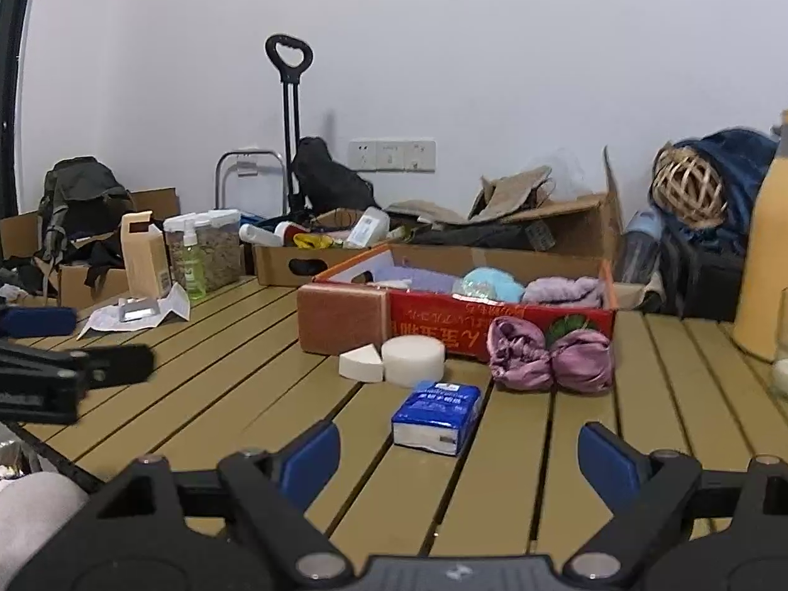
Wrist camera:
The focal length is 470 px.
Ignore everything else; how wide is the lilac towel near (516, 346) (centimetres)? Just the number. 5.3
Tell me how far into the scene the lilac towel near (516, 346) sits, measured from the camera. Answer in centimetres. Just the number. 41.3
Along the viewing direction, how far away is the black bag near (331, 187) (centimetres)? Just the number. 104.1
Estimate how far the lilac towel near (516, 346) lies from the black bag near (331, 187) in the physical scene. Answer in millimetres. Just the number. 795
